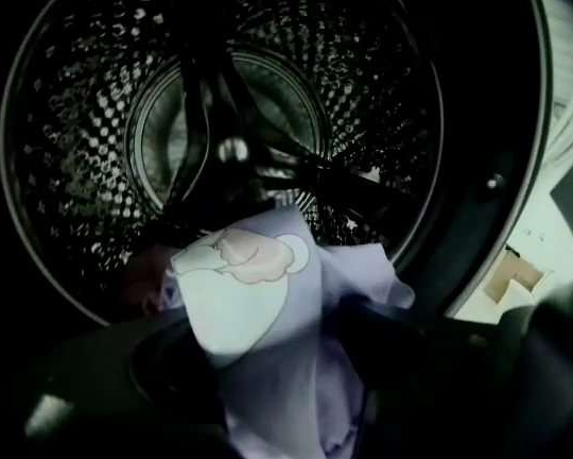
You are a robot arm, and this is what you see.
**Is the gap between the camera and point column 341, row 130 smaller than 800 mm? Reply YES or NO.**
YES

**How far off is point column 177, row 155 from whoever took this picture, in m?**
around 0.319 m

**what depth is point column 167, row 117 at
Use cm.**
around 26.9 cm

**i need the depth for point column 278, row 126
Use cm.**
around 35.4 cm

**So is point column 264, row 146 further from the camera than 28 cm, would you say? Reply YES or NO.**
YES

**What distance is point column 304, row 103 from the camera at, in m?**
around 0.337 m

